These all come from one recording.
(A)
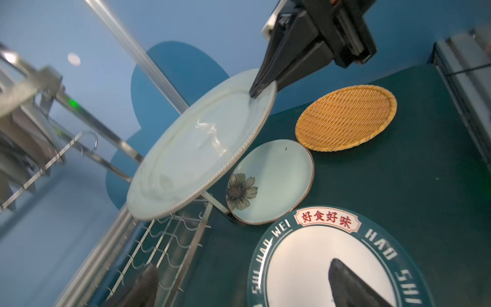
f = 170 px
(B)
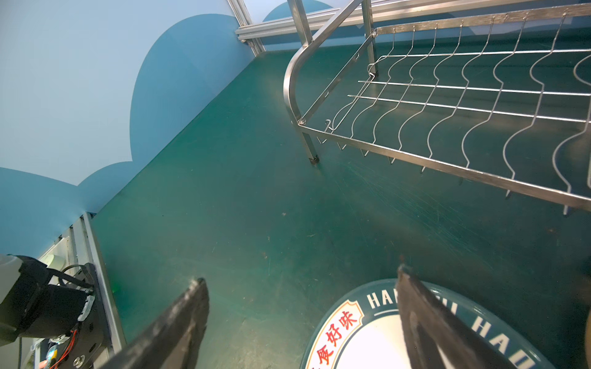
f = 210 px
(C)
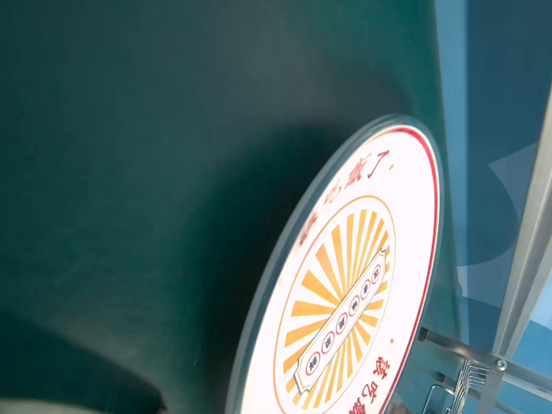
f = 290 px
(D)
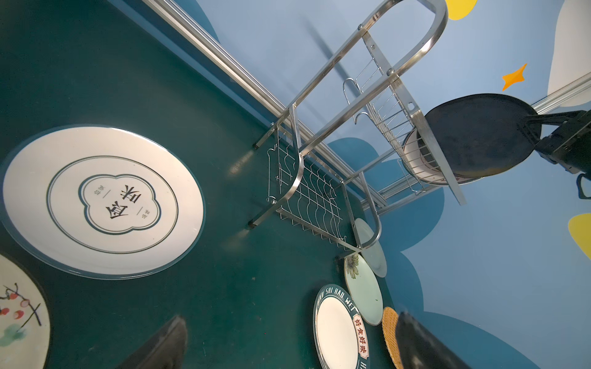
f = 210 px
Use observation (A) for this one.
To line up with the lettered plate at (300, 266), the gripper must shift right.
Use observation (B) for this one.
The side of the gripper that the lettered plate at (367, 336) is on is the right.
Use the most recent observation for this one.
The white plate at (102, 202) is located 280 millimetres from the end effector's fingertips.
